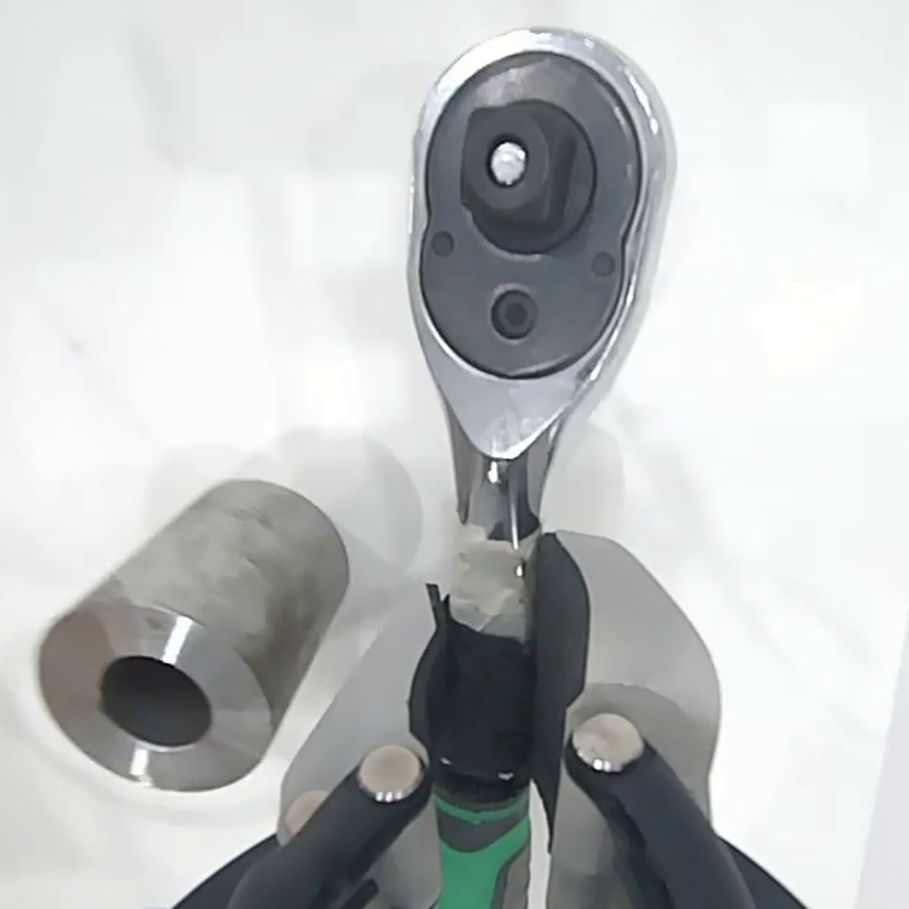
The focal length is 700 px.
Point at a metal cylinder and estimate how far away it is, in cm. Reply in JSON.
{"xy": [162, 653], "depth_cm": 10.2}
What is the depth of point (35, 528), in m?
0.15
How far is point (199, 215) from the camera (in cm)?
12.1
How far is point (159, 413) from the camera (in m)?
0.14
